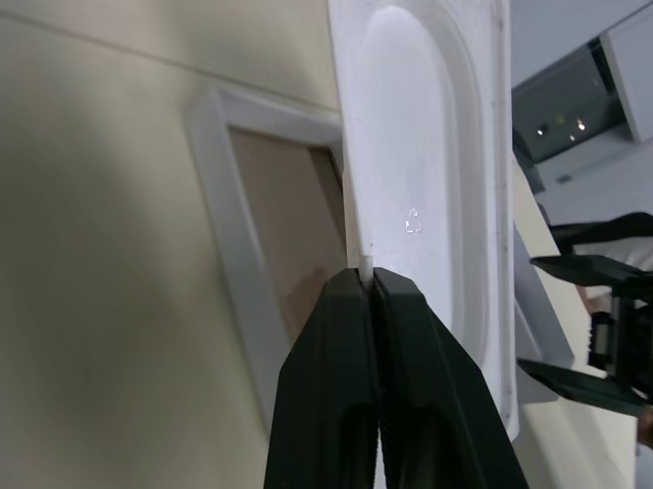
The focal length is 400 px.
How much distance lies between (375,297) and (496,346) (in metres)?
0.12

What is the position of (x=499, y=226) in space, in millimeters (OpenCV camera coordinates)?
(79, -9, 184)

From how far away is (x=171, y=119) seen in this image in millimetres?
175

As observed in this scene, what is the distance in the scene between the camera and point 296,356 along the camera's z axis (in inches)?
2.67

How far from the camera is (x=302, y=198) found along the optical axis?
21.6cm

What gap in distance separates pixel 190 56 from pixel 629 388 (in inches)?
11.65

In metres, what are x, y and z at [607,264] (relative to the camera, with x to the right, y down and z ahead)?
(0.172, 0.011, 0.244)

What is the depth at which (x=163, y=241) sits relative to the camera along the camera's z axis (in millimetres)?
151

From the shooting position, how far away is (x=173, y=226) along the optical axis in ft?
0.51

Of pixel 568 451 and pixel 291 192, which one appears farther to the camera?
pixel 568 451

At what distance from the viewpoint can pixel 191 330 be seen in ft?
0.48

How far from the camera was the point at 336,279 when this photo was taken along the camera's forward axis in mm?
88

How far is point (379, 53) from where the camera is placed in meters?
0.14

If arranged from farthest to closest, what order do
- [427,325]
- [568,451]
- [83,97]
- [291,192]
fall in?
1. [568,451]
2. [291,192]
3. [83,97]
4. [427,325]

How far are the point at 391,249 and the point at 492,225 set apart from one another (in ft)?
0.21

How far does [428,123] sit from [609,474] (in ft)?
1.66

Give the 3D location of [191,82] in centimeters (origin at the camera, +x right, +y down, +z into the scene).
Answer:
(-6.4, -7.9, 19.0)

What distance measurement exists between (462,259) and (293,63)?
17.0cm

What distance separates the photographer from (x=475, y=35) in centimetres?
16.8

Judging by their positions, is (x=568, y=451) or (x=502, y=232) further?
(x=568, y=451)

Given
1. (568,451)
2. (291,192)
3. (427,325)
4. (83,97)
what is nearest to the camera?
(427,325)

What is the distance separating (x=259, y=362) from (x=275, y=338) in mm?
12

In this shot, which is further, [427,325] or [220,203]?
[220,203]
